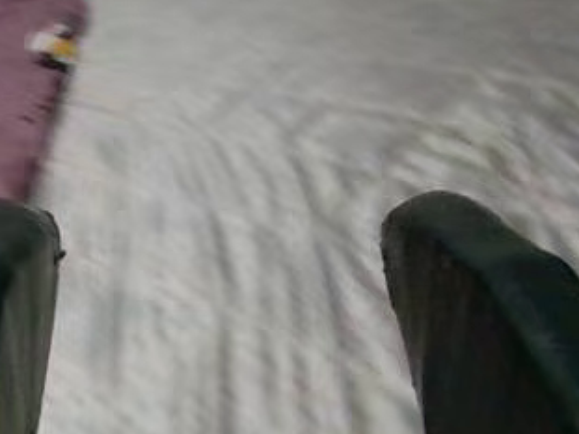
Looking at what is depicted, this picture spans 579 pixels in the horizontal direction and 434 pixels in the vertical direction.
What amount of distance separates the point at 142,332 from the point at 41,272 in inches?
16.28

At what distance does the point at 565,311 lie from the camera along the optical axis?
7.5 centimetres

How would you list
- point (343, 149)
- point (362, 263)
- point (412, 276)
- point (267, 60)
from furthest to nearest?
point (267, 60), point (343, 149), point (362, 263), point (412, 276)

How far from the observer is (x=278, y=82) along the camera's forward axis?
0.771 meters

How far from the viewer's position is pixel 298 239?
1.824 ft

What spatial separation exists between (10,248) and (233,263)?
18.16 inches

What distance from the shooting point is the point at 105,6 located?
40.76 inches

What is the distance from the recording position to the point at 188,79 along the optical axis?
31.50 inches

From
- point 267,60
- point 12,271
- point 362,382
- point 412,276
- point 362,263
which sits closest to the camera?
point 12,271

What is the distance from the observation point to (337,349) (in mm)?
464

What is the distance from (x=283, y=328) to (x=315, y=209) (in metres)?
0.129

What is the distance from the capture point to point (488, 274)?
0.262ft

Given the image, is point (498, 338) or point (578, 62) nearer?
point (498, 338)

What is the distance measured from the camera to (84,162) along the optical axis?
68.0 centimetres

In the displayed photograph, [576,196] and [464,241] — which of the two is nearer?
[464,241]

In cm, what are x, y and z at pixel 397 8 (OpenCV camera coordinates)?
(12.3, -24.2, 89.3)

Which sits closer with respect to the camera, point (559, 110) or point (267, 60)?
point (559, 110)

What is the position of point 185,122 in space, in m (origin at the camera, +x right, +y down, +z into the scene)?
(-0.101, -0.091, 0.722)

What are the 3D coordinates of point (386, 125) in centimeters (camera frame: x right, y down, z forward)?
(8.2, -8.0, 67.6)

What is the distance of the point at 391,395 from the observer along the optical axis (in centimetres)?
43.4

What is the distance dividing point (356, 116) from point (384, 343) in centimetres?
28.2

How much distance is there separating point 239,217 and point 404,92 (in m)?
0.229

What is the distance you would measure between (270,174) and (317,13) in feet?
1.143
